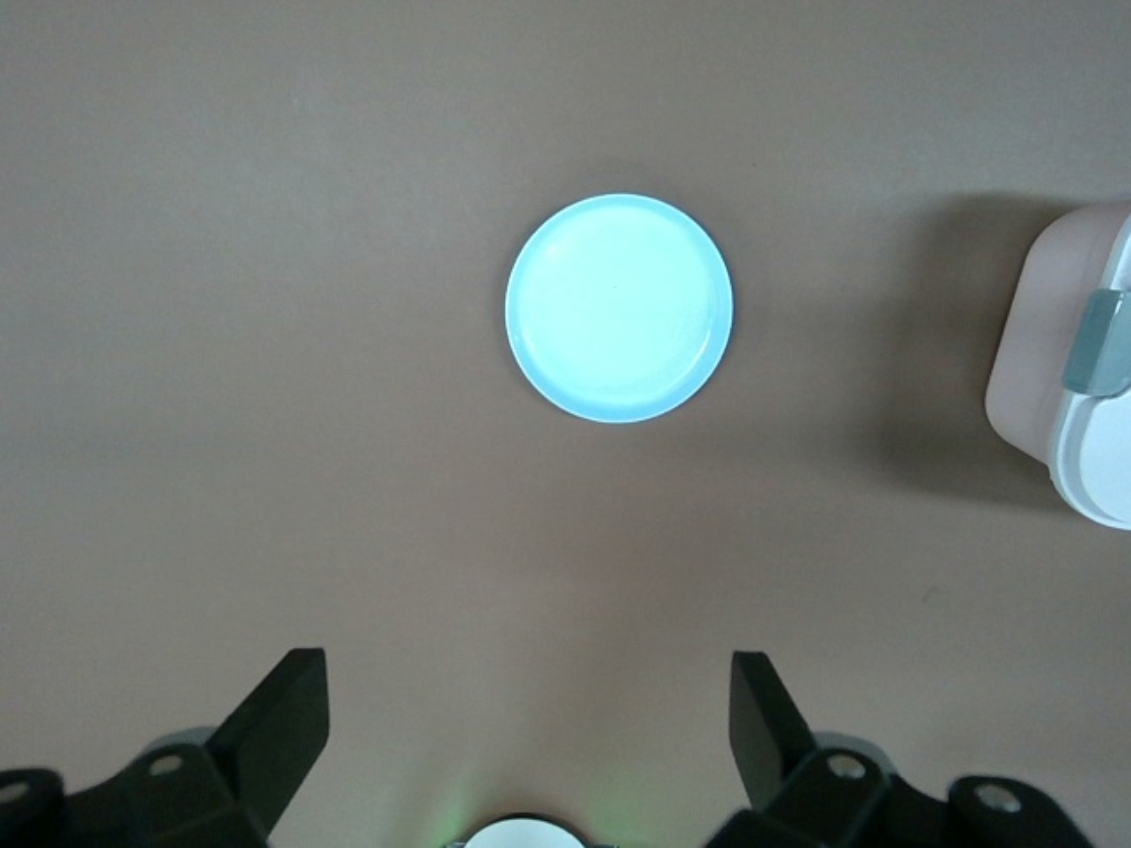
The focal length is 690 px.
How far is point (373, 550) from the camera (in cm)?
64.0
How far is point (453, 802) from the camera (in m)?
0.716
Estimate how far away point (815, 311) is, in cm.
57.0
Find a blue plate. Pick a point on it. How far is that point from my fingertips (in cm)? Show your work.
Where the fingertips would meet: at (528, 690), depth ≈ 16.4 cm
Blue plate: at (619, 292), depth ≈ 56.6 cm
Forward = object depth - fingertip depth = 56.6 - 16.4 = 40.2 cm
Right of the fingertips ≈ 5.0 cm
Down from the fingertips ≈ -17.7 cm
Total distance = √(forward² + right² + down²) = √(40.2² + 5.0² + (-17.7)²) = 44.2 cm
